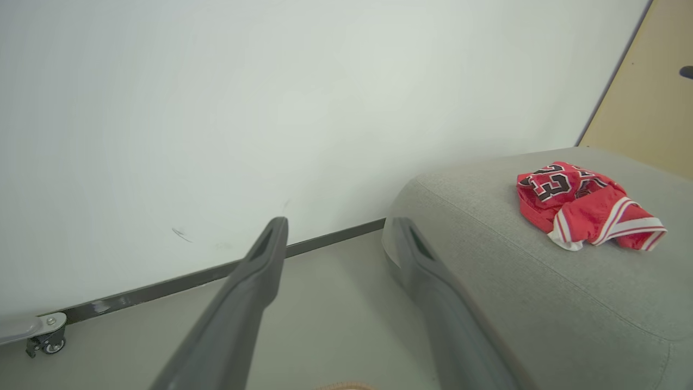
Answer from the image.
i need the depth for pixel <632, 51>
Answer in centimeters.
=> approx. 121.9 centimeters
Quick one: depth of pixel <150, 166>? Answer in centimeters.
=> approx. 51.7 centimeters
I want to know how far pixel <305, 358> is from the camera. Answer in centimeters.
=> approx. 58.1 centimeters
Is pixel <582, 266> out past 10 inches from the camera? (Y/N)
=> Y
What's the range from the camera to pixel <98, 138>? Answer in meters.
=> approx. 0.452 meters
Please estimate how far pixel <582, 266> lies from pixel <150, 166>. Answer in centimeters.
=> approx. 76.7 centimeters
